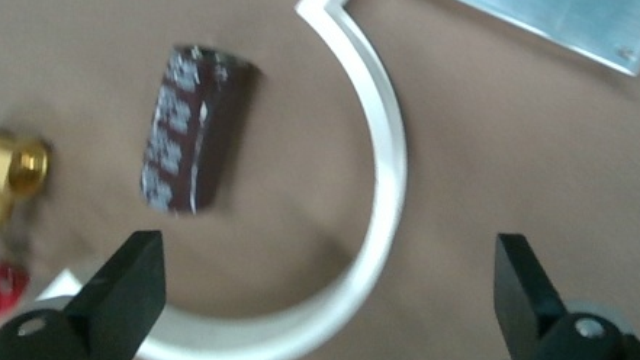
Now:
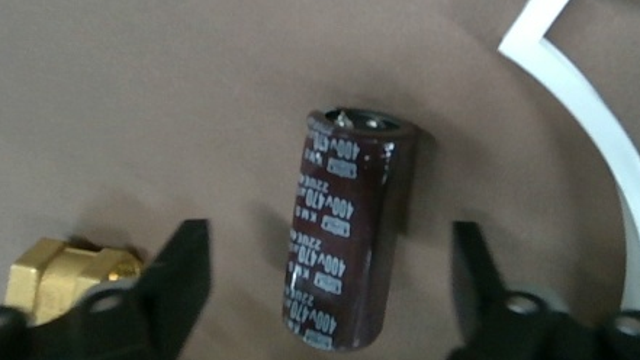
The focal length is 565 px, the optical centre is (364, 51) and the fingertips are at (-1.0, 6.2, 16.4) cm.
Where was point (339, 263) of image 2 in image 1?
[177, 148]
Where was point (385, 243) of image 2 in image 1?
[214, 139]
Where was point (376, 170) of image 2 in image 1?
[209, 86]
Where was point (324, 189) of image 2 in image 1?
[171, 95]
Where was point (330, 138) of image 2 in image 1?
[179, 60]
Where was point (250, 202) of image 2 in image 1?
[127, 107]
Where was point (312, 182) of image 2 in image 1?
[164, 90]
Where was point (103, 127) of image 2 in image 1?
[31, 46]
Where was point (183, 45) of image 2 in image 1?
out of view
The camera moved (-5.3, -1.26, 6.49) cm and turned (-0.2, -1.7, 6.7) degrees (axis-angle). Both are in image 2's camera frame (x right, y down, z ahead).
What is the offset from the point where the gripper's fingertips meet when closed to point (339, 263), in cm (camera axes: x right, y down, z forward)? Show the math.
In image 1: (177, 148)
Lens distortion: small
With the camera's turn undone = (177, 148) rotated by (0.2, 1.7, -6.7) degrees = (208, 165)
Parallax in x = 208 - 339 = -131 px
Pixels from centre = 208 - 364 = -156 px
Depth = (focal length × move right - pixels from centre × move ahead) / parallax = (565 × (-5.3) - (-156) × 6.49) / (-131) = (-2994.5 - (-1012.44)) / (-131) = -1982.06 / (-131) = 15.1 cm
Right of the camera = (x - centre x) × depth / focal length = (339 - 364) × 15.1 / 565 = -0.7 cm
Down from the camera = (y - centre y) × depth / focal length = (263 - 51) × 15.1 / 565 = 5.7 cm
Offset = (right, down, depth) - fingertips = (-0.7, 5.7, 15.1) - (-1.0, 6.2, 16.4) = (0.3, -0.5, -1.3) cm
Between the fingers? yes
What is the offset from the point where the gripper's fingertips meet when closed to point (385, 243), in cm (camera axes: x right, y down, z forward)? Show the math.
In image 1: (214, 139)
Lens distortion: small
With the camera's turn undone = (214, 139) rotated by (0.2, 1.7, -6.7) degrees = (243, 152)
Parallax in x = 243 - 385 = -142 px
Pixels from centre = 243 - 364 = -121 px
Depth = (focal length × move right - pixels from centre × move ahead) / parallax = (565 × (-5.3) - (-121) × 6.49) / (-142) = (-2994.5 - (-785.29)) / (-142) = -2209.21 / (-142) = 15.6 cm
Right of the camera = (x - centre x) × depth / focal length = (385 - 364) × 15.6 / 565 = 0.6 cm
Down from the camera = (y - centre y) × depth / focal length = (243 - 51) × 15.6 / 565 = 5.3 cm
Offset = (right, down, depth) - fingertips = (0.6, 5.3, 15.6) - (-1.0, 6.2, 16.4) = (1.6, -0.9, -0.8) cm
Between the fingers? yes
